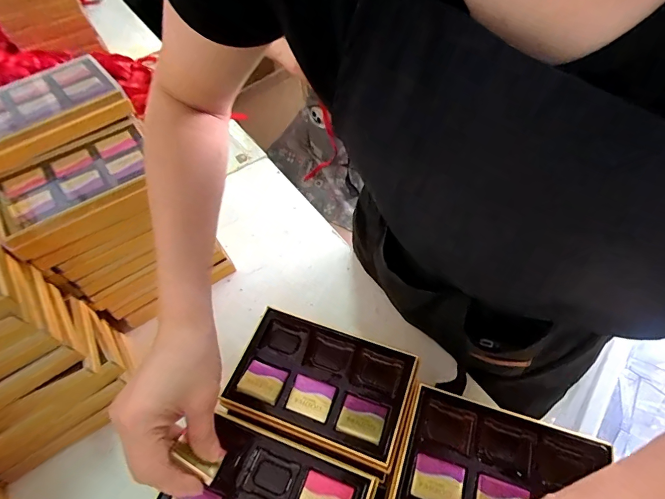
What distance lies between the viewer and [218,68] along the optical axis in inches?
12.46

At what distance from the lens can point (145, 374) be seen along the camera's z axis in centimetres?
28.1

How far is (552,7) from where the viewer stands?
14.6 centimetres

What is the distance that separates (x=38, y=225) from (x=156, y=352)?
23.0 cm

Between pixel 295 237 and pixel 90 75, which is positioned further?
pixel 295 237

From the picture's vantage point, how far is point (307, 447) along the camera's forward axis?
349mm

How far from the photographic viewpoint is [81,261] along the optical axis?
1.579 ft

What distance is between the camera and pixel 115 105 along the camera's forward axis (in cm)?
49.0

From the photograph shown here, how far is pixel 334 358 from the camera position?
0.392 m

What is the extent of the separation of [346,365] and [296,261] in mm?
297

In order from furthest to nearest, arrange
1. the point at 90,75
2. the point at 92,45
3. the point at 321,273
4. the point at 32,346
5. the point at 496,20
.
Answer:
the point at 92,45 → the point at 321,273 → the point at 90,75 → the point at 32,346 → the point at 496,20

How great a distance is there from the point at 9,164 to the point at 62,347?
8.49 inches

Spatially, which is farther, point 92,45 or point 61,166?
point 92,45

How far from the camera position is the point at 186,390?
0.946 feet

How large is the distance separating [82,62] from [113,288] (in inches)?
11.49

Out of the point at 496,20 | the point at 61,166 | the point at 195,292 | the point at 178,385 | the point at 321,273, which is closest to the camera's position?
the point at 496,20

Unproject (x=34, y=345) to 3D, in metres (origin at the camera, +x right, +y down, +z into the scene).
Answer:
(-0.275, 0.089, 0.383)

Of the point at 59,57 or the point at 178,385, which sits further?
the point at 59,57

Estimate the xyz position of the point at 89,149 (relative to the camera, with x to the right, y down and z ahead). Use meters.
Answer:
(-0.281, -0.116, 0.475)

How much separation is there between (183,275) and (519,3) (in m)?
0.274

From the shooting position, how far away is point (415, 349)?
56.2cm

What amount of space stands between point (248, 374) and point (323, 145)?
2.961 feet

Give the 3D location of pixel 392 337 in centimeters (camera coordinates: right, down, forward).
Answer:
(8.8, 12.8, 57.5)
